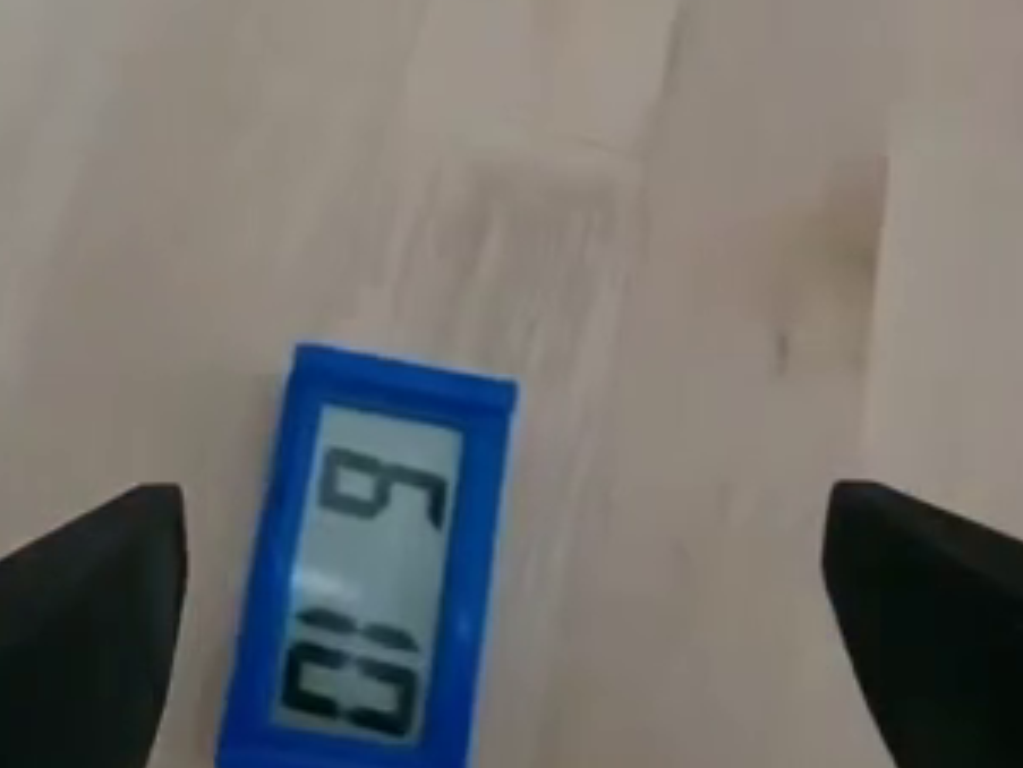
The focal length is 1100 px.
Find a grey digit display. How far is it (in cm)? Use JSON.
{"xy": [365, 599], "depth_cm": 16.1}
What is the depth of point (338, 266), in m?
0.189
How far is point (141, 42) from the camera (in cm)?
19.5
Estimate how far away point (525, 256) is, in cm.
19.5
